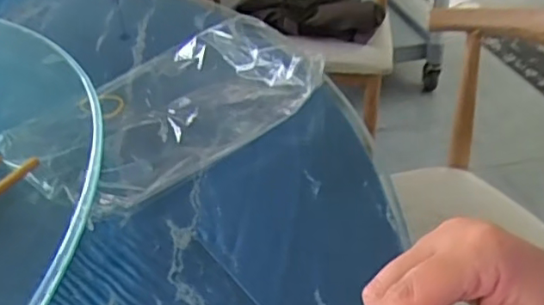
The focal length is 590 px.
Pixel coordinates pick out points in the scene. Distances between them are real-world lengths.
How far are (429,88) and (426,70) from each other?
0.227 feet

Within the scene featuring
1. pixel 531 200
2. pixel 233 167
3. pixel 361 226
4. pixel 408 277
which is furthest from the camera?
pixel 531 200

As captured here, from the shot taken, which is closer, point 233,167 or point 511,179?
point 233,167

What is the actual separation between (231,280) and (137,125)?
8.47 inches

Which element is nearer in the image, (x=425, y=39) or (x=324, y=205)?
(x=324, y=205)

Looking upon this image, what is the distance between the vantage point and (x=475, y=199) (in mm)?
946

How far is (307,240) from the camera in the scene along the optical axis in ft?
1.41

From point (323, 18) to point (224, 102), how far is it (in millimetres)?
919

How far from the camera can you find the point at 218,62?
602 millimetres

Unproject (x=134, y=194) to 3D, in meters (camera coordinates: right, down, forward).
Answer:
(-0.110, 0.034, 0.471)

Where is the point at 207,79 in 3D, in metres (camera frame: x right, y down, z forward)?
(-0.065, -0.074, 0.598)

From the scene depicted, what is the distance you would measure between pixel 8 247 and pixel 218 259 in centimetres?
14.4

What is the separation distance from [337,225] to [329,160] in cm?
7.8

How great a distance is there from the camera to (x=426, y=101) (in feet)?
6.59

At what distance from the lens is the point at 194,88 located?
1.945ft

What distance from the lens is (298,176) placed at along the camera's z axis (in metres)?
0.49

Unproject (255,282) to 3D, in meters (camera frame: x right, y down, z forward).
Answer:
(-0.011, 0.087, 0.395)

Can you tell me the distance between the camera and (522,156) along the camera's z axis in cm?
165.0

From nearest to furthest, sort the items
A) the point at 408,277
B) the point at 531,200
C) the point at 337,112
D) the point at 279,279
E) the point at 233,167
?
the point at 408,277 → the point at 279,279 → the point at 233,167 → the point at 337,112 → the point at 531,200

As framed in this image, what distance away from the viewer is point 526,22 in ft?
2.76

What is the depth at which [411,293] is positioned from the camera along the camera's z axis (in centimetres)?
24.5

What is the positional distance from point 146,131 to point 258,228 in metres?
0.17

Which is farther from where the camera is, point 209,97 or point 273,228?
point 209,97
